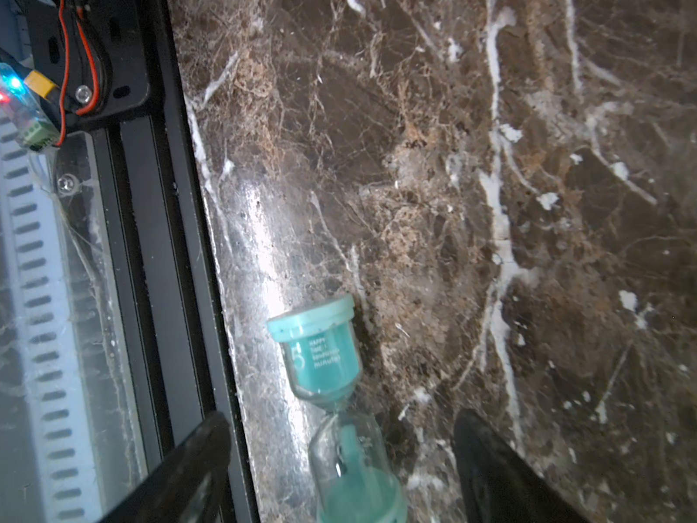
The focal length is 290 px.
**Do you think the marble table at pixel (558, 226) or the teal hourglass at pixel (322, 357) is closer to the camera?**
the teal hourglass

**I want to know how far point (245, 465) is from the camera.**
16.8 cm

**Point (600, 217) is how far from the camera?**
15.9 cm

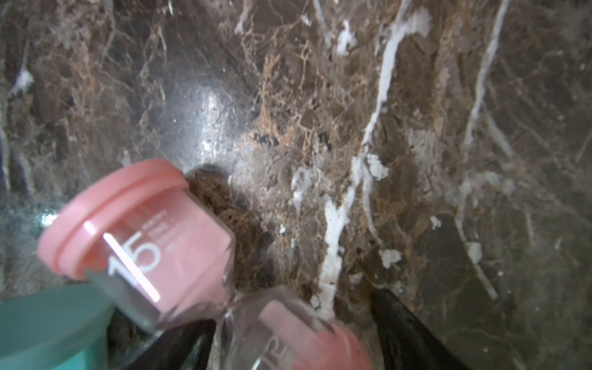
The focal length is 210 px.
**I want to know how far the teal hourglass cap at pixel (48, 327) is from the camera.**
7.3 cm

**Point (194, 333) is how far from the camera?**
7.6 cm

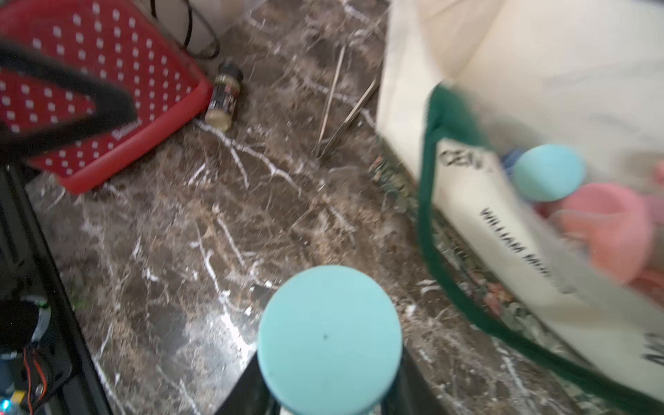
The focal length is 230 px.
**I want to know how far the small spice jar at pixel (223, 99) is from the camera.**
37.9 cm

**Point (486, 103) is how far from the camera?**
25.9 cm

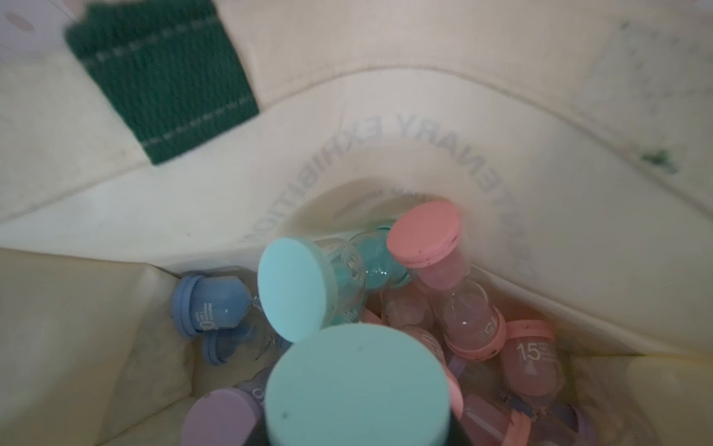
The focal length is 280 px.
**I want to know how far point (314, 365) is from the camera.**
7.4 cm

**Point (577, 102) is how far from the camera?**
7.5 cm

